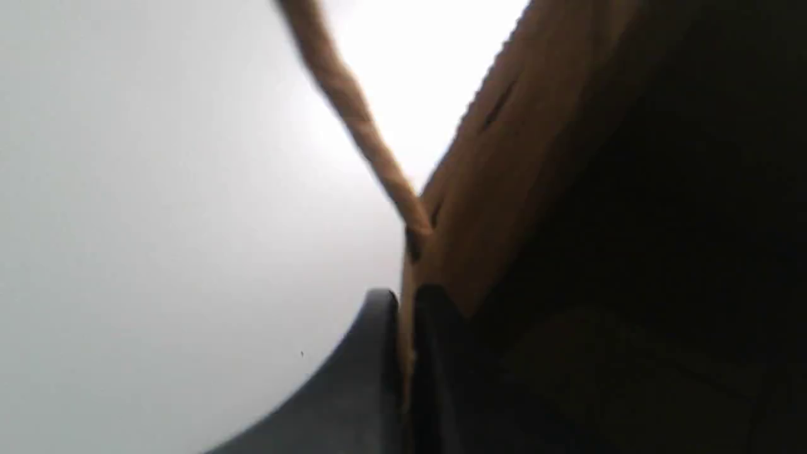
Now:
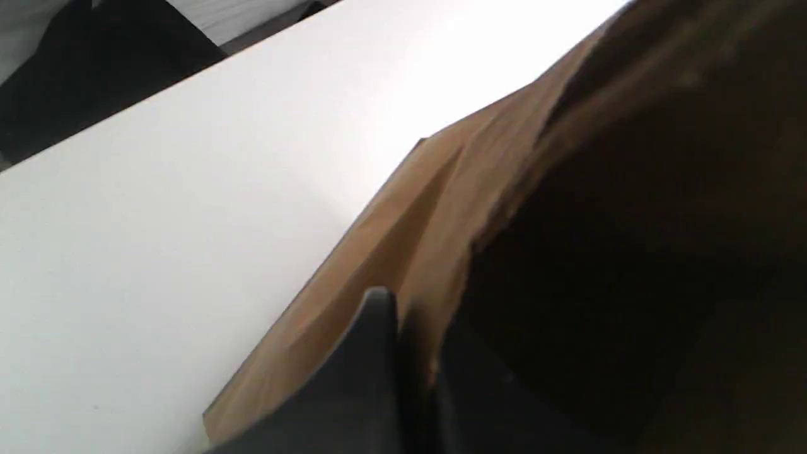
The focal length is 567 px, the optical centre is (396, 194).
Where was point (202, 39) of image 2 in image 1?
out of view
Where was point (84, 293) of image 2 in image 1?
out of view
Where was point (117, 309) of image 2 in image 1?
out of view
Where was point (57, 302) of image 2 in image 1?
out of view
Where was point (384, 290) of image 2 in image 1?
on the gripper
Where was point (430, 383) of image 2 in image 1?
on the gripper
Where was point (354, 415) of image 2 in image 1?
on the gripper
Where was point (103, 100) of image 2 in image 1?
out of view
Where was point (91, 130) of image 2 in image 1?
out of view
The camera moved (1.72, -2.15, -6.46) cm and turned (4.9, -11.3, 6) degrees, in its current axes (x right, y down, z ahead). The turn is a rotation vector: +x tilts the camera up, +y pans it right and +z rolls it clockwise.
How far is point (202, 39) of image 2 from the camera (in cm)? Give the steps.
Match in image 1: out of view, so can't triangulate
Depth by eye ≈ 113.8 cm
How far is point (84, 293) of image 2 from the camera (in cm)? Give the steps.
Match in image 1: out of view, so can't triangulate
Depth by eye ≈ 37.6 cm
